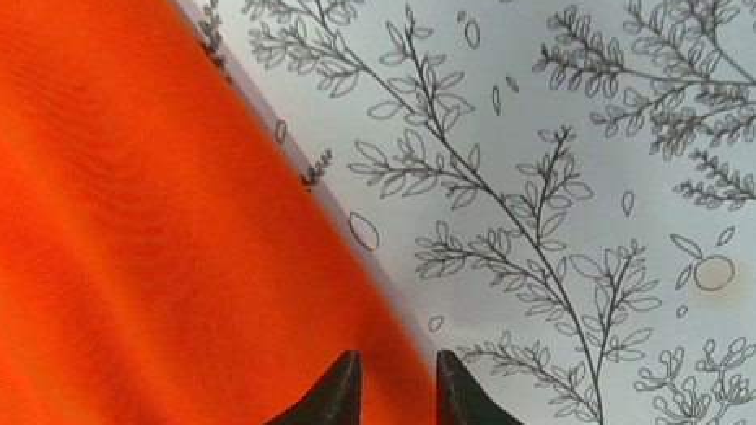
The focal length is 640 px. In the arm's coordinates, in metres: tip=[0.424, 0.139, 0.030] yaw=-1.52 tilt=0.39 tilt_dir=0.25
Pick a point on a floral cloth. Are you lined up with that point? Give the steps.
Floral cloth: at (662, 126)
Where the gripper would land: (401, 332)
Offset right in the image ≈ 0.055 m
Offset up in the image ≈ 0.053 m
Image right, in the arm's axes = (cos(yaw), sin(yaw)) = (cos(-1.52), sin(-1.52)) = (0.051, -0.999)
Image up, in the arm's axes = (-sin(yaw), cos(yaw)) = (0.999, 0.051)
Move = offset right * image right + offset up * image up = 0.055 * (0.051, -0.999) + 0.053 * (0.999, 0.051) = (0.056, -0.052) m
New position = tip + move = (0.424, 0.139) + (0.056, -0.052) = (0.480, 0.087) m
Distance to move = sqrt(0.056^2 + (-0.052)^2) = 0.076 m
Lined up (within 0.02 m)? 0.076 >= 0.02, so no
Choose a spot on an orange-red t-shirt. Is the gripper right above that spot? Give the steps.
Orange-red t-shirt: at (60, 240)
Where the gripper would land: (401, 332)
Offset right in the image ≈ -0.084 m
Offset up in the image ≈ 0.022 m
Image right, in the arm's axes = (cos(yaw), sin(yaw)) = (cos(-1.52), sin(-1.52)) = (0.051, -0.999)
Image up, in the arm's axes = (-sin(yaw), cos(yaw)) = (0.999, 0.051)
Move = offset right * image right + offset up * image up = -0.084 * (0.051, -0.999) + 0.022 * (0.999, 0.051) = (0.018, 0.085) m
New position = tip + move = (0.424, 0.139) + (0.018, 0.085) = (0.442, 0.224) m
Distance to move = sqrt(0.018^2 + 0.085^2) = 0.087 m
Lined up (within 0.02 m)? 0.087 >= 0.02, so no
